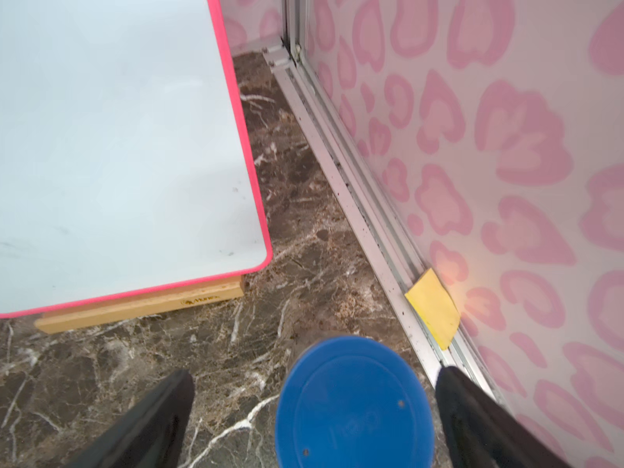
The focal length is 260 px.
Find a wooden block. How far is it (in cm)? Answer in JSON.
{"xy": [219, 289], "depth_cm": 26.2}
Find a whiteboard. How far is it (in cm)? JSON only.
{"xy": [100, 192], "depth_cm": 18.4}
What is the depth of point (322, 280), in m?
0.333
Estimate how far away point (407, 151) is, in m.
0.344
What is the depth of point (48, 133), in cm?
15.4
